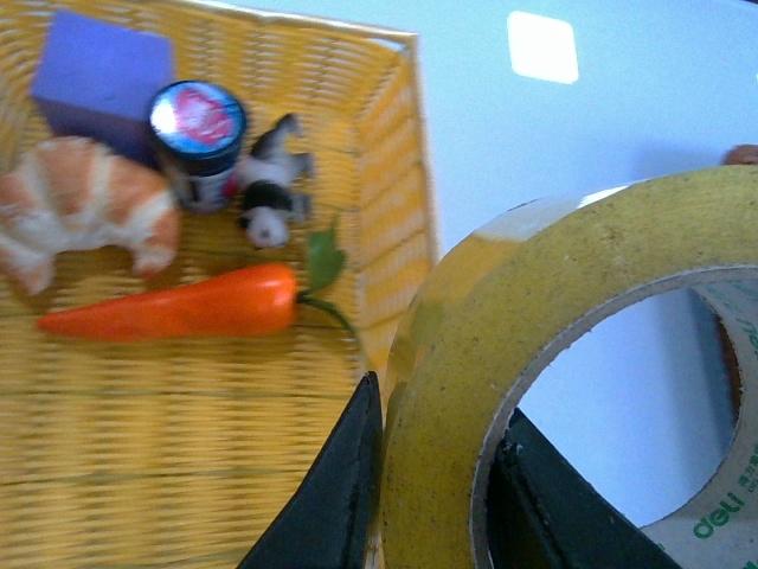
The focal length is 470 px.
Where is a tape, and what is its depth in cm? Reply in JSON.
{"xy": [557, 266], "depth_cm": 7.2}
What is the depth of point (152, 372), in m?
0.272
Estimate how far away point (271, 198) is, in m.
0.282
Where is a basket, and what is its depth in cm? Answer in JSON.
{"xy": [156, 453], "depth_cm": 26.0}
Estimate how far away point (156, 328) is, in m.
0.259
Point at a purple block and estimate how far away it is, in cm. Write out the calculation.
Location: (101, 71)
Edge pixels: (90, 137), (119, 26)
Apparent size = √((119 − 90)² + (137 − 26)²) = 115 px
Actual size ≈ 6.2 cm
Depth = focal length × actual size / apparent size = 470 × 6.2 / 115 = 25.3 cm
